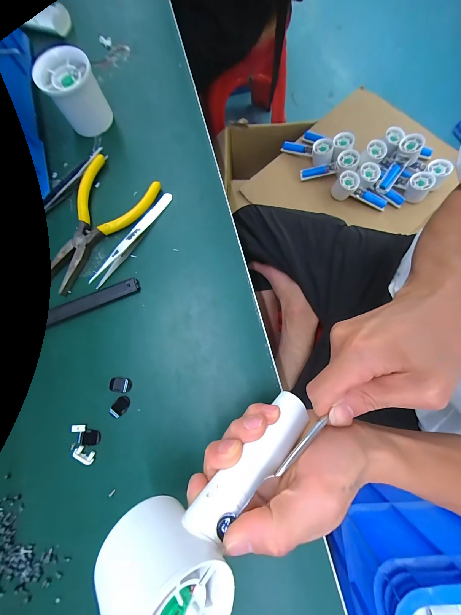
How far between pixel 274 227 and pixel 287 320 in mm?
203

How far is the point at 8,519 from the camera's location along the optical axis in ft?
0.69

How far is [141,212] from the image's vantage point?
255 mm

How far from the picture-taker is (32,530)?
8.18 inches

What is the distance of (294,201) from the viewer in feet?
2.45

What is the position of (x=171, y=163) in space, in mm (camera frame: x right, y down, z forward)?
(-68, -167, 279)

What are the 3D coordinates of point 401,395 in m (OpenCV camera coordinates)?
(0.108, 0.056, 0.153)

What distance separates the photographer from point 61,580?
20.0 cm

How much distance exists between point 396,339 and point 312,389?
0.203 feet

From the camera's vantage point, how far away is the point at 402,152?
0.66 meters

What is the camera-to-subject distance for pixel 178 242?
25.6 centimetres

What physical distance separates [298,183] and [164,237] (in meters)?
0.65

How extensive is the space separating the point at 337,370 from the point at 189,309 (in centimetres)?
14.5

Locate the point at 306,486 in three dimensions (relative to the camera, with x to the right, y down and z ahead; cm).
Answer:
(4.4, 10.3, 14.0)

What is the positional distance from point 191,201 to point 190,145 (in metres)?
0.07

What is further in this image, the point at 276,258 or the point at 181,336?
the point at 276,258

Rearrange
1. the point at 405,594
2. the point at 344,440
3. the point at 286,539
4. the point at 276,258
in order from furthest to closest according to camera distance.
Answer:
1. the point at 276,258
2. the point at 405,594
3. the point at 344,440
4. the point at 286,539

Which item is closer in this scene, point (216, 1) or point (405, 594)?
point (405, 594)

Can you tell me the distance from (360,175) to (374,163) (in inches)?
1.86

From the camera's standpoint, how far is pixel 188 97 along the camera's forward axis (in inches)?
11.42

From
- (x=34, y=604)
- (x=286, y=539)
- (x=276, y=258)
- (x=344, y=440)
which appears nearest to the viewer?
(x=286, y=539)

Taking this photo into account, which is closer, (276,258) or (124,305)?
(124,305)

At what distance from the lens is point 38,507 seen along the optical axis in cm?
21.1
